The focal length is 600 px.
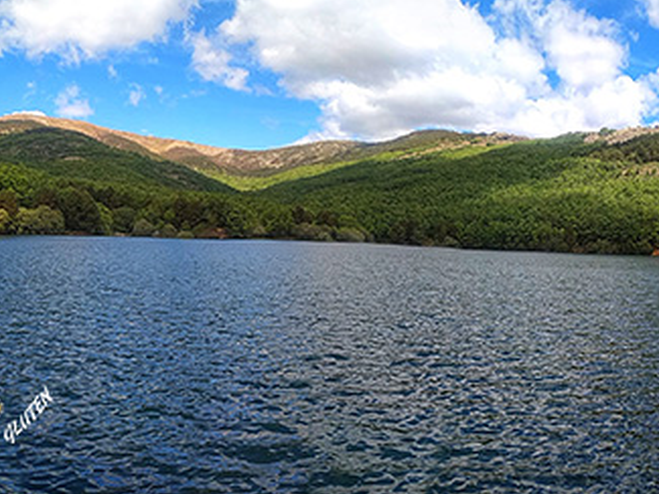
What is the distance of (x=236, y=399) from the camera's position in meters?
20.8

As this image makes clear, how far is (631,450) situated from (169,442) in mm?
12501

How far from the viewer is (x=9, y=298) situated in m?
44.2

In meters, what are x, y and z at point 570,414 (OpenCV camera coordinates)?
(7.96, 5.51, 18.91)

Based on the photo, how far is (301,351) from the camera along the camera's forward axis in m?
28.4

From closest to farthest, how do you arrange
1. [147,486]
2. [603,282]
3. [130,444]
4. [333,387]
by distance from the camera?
[147,486], [130,444], [333,387], [603,282]

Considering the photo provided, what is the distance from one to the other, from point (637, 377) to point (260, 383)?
15.2m

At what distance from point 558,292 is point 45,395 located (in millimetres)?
46567

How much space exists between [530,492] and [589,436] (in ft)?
15.5

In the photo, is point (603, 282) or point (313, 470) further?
point (603, 282)

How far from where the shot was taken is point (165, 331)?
3312cm

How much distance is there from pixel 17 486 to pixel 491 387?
591 inches

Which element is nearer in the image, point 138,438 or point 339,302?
point 138,438

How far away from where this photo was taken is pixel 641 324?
36.4 m

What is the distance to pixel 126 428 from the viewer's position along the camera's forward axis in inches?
710

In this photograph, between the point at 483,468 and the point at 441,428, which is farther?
the point at 441,428

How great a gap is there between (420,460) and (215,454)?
5181 mm

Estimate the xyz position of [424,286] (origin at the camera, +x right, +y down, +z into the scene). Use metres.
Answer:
(9.80, 3.99, 60.05)

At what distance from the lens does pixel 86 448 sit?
16.4 meters

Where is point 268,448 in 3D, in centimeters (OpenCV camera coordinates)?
(-149, 530, 1631)

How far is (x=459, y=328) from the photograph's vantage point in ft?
115

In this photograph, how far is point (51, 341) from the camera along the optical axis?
29.9 metres

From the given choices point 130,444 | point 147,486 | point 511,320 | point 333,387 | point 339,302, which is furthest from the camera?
point 339,302
